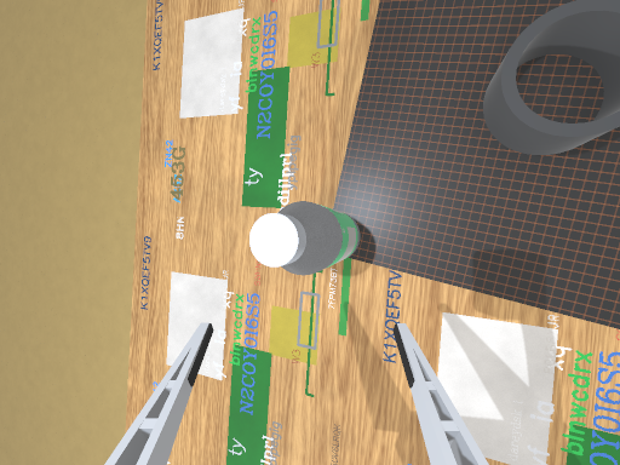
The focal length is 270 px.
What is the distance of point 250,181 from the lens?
32.5 cm

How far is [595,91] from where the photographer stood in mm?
222

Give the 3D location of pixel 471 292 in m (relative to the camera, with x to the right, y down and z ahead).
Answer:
(0.149, 0.055, 0.251)

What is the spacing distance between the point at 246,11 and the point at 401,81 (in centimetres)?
21.1

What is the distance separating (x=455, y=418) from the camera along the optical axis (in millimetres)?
81

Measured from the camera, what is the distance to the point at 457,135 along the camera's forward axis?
25.4 centimetres

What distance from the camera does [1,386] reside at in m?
1.600

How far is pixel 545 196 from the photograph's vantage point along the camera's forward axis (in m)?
0.233

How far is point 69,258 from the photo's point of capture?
4.609 feet

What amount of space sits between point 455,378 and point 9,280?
2300 millimetres

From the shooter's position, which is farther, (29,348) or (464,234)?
(29,348)

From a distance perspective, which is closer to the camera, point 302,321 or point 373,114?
point 373,114

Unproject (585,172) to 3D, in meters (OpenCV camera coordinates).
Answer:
(0.227, -0.049, 0.224)

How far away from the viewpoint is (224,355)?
33.8 cm

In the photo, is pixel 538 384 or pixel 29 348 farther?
pixel 29 348

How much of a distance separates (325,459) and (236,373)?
0.442ft

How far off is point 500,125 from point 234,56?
0.984 feet
